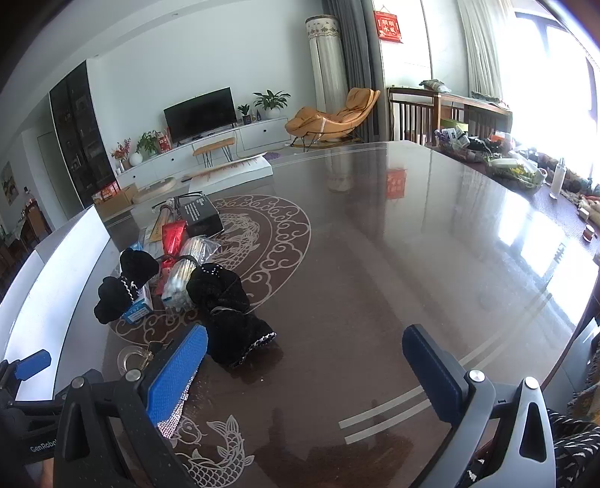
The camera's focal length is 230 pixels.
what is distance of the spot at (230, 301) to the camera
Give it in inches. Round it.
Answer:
8in.
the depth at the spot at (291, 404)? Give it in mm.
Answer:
143mm.
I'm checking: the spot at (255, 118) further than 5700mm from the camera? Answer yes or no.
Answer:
No.
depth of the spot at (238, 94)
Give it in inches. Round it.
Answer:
95in.
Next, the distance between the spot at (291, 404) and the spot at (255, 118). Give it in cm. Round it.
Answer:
311cm.
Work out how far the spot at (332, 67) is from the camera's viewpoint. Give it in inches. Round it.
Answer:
84in.
